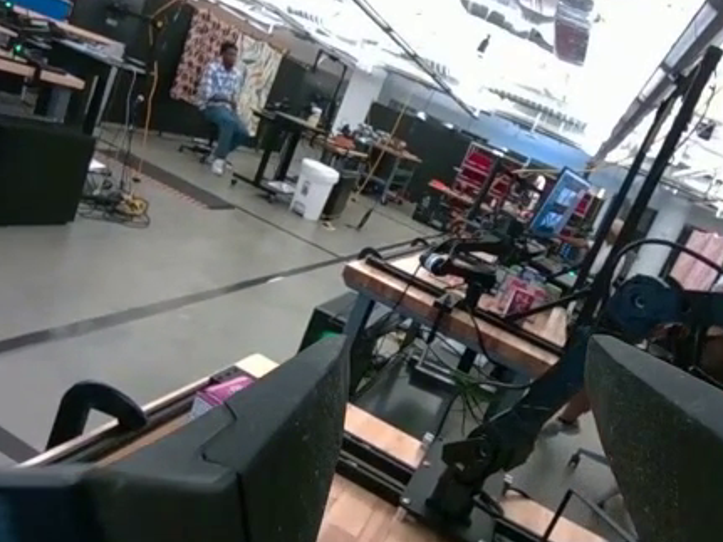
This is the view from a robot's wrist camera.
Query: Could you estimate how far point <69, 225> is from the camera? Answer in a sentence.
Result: Along the camera's viewing axis, point <69, 225> is 145.6 inches out.
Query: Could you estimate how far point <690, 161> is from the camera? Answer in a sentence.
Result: Along the camera's viewing axis, point <690, 161> is 190.2 inches out.
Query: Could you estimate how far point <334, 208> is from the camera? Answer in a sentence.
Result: Along the camera's viewing axis, point <334, 208> is 239.9 inches out.
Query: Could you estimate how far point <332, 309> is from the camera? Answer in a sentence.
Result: Along the camera's viewing axis, point <332, 309> is 92.4 inches out.
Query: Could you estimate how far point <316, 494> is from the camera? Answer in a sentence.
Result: Along the camera's viewing axis, point <316, 494> is 3.4 inches out.
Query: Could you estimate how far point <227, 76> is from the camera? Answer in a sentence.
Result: Along the camera's viewing axis, point <227, 76> is 215.3 inches out.
